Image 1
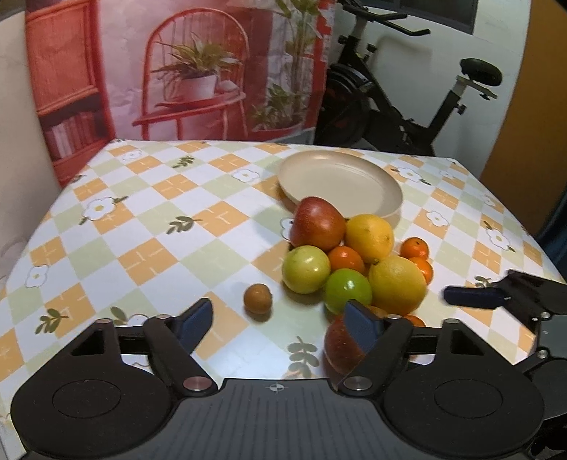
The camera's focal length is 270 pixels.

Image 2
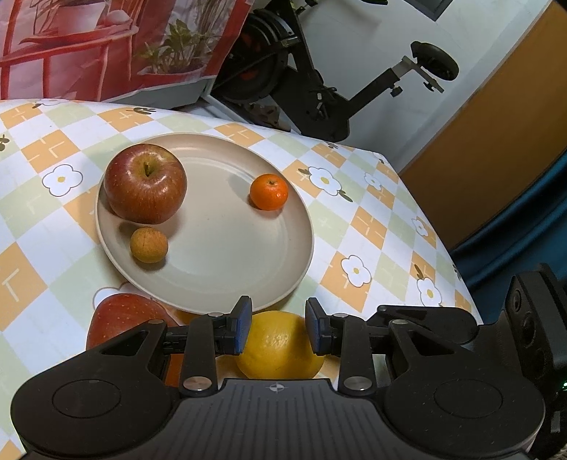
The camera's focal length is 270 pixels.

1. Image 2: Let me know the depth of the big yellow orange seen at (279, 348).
14.8 centimeters from the camera.
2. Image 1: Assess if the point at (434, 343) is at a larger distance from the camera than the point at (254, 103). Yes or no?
no
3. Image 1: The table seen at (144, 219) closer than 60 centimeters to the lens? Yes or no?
yes
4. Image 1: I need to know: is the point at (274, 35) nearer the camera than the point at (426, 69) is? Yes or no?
yes
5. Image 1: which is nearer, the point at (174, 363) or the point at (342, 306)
the point at (174, 363)
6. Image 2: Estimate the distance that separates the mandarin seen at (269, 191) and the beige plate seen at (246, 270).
About 8.1 centimeters.
